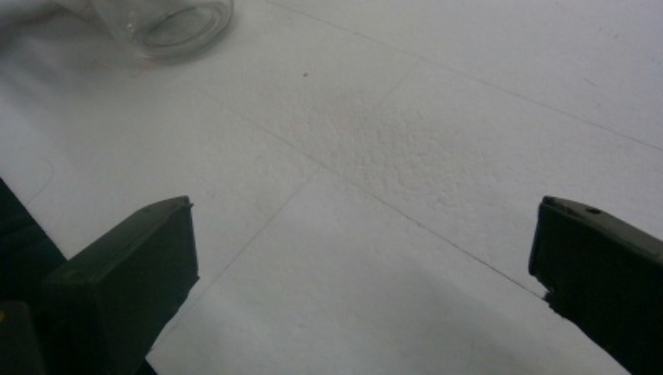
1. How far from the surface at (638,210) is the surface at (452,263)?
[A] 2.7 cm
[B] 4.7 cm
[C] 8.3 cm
C
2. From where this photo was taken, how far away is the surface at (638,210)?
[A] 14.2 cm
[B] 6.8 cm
A
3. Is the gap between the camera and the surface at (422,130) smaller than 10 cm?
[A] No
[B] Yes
A
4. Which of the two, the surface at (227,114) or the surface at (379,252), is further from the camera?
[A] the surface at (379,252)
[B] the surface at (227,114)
B
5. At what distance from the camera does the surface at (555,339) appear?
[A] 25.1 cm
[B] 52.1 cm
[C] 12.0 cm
C
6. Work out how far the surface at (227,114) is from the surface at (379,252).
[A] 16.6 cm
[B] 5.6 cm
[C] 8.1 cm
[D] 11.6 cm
D
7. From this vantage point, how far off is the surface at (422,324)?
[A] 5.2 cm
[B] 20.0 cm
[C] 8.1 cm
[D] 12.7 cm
D
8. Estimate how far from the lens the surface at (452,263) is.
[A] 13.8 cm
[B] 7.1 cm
A
